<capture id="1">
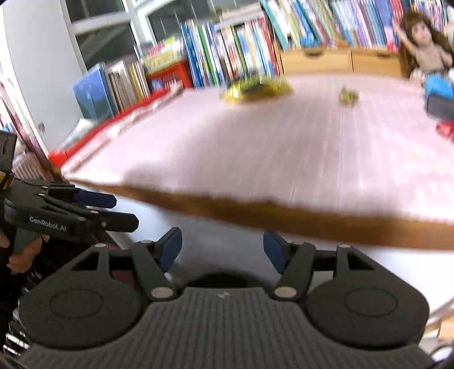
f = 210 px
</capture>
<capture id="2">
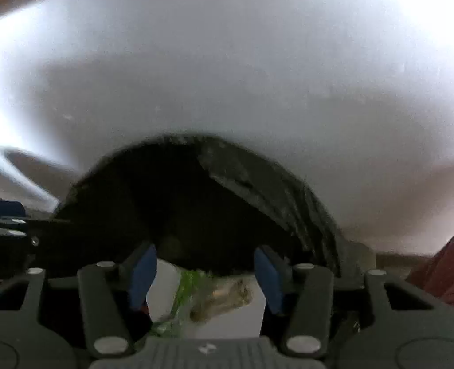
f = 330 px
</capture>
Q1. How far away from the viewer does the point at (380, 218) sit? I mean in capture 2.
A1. Its depth is about 38.5 cm.

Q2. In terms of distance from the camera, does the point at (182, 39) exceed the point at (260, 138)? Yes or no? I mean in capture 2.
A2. No.

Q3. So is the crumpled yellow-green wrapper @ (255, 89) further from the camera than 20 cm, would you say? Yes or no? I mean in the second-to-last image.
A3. Yes.

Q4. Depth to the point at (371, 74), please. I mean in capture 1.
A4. Close to 47.2 cm.

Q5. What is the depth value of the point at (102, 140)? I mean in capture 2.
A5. Somewhere near 35.1 cm.

